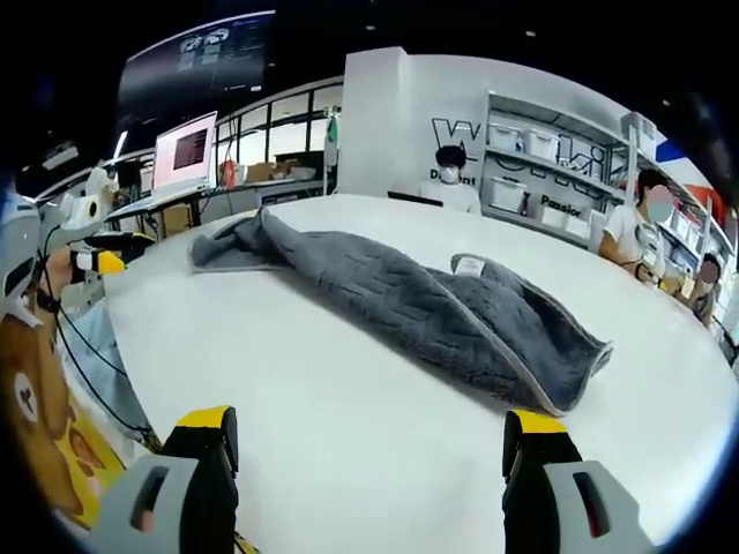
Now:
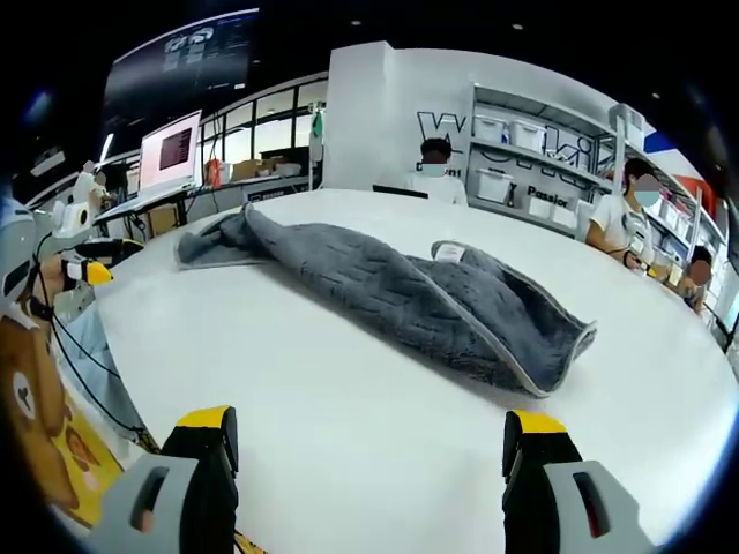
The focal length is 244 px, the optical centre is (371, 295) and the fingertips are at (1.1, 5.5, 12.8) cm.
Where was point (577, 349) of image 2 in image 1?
[594, 368]
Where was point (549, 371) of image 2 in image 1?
[565, 388]
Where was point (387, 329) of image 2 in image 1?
[408, 345]
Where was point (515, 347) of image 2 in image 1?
[533, 365]
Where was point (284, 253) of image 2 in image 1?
[302, 261]
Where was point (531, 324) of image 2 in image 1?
[548, 341]
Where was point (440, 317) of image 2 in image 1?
[461, 334]
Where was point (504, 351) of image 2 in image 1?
[523, 369]
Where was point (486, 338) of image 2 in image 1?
[507, 356]
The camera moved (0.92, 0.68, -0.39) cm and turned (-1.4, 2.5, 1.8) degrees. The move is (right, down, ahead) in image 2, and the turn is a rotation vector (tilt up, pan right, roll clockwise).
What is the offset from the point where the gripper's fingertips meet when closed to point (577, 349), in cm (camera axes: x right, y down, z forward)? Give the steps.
In image 1: (594, 368)
Lens distortion: too large to triangulate
Depth ≈ 15.3 cm
Right of the camera ≈ 18.0 cm
Down from the camera ≈ 4.7 cm
Offset = (right, down, depth) − fingertips = (18.0, 4.7, 15.3) − (1.1, 5.5, 12.8) = (16.9, -0.8, 2.5) cm
Would closing now pinch that exact spot? no
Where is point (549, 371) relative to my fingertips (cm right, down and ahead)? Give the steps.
In image 1: (565, 388)
Lens distortion: too large to triangulate
Depth ≈ 15.8 cm
Right of the camera ≈ 14.9 cm
Down from the camera ≈ 6.3 cm
Offset = (right, down, depth) − fingertips = (14.9, 6.3, 15.8) − (1.1, 5.5, 12.8) = (13.8, 0.8, 3.0) cm
Would closing now pinch that exact spot? no
